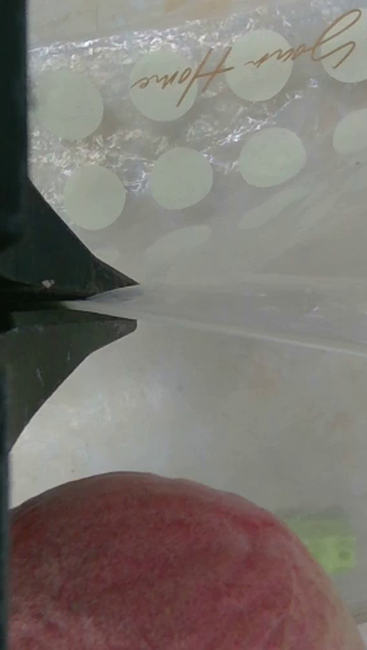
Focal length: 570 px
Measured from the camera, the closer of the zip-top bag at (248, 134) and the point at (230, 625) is the point at (230, 625).
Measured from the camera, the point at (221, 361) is 29.3 cm away.
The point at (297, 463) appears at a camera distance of 30.9 cm.
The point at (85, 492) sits 9.3 cm from the camera.
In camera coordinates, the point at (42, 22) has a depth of 24.9 cm.
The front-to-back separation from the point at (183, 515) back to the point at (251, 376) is 20.9 cm.
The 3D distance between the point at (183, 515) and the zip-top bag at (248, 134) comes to 21.4 cm.
